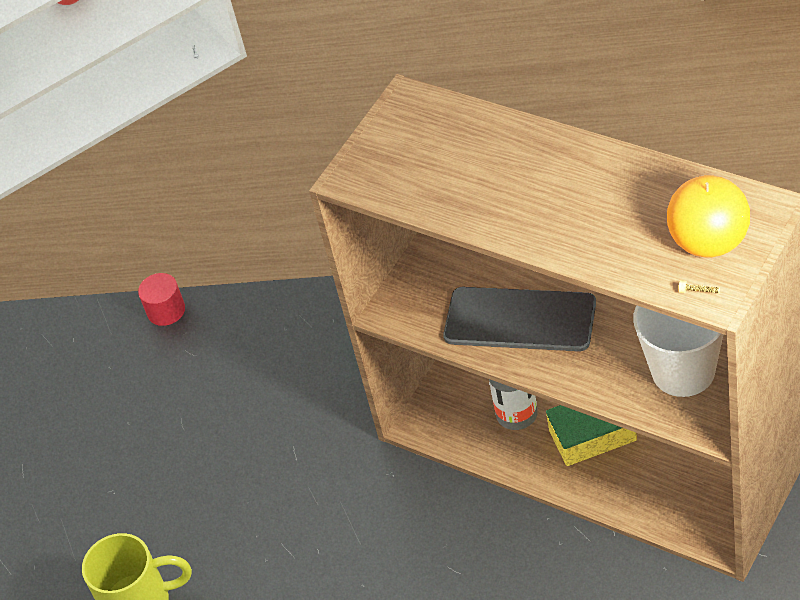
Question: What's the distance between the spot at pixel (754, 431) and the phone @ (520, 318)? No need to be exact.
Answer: 29 cm.

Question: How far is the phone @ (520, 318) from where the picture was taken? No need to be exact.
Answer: 205 cm.

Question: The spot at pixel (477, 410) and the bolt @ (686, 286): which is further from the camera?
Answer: The spot at pixel (477, 410).

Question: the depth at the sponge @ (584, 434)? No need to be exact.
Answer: 217 cm.

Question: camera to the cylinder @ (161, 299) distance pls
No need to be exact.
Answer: 240 cm.

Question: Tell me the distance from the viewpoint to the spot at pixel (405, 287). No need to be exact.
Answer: 212 cm.

